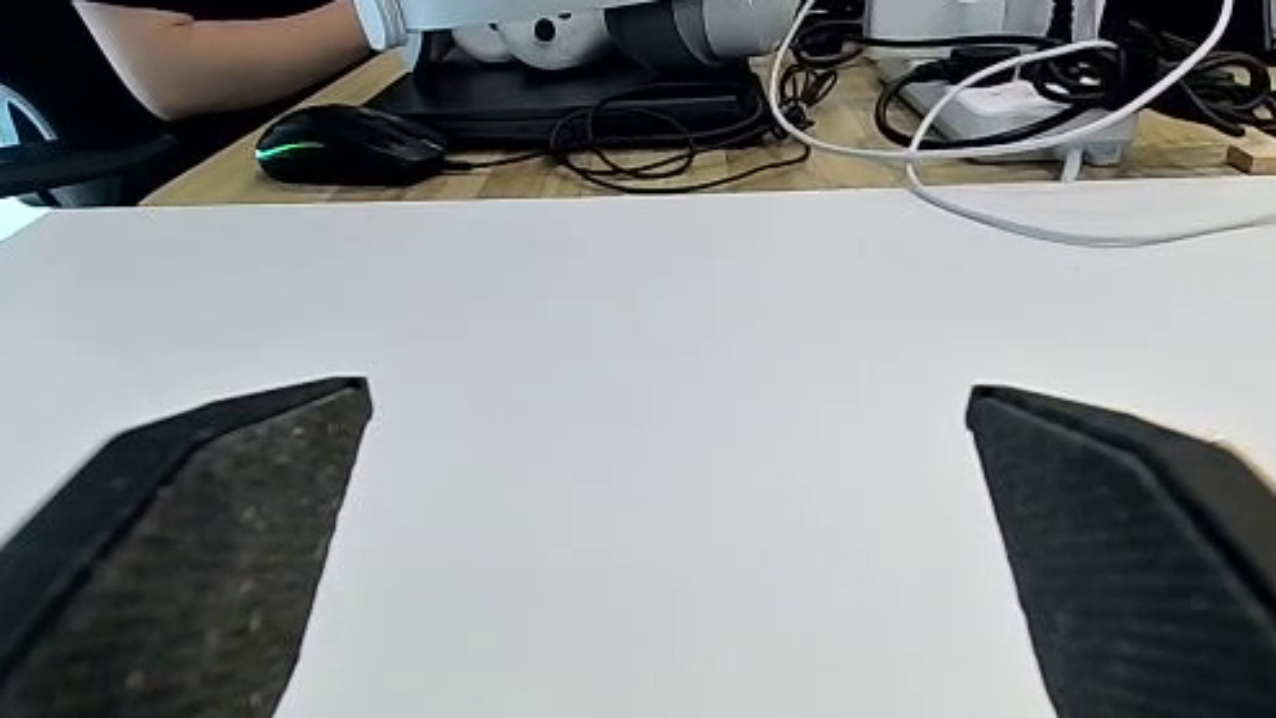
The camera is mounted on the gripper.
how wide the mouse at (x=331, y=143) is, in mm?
It's about 50 mm across.
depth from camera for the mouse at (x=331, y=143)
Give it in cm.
About 46.7 cm from the camera.
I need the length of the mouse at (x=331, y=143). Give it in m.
Roughly 0.116 m at its longest.
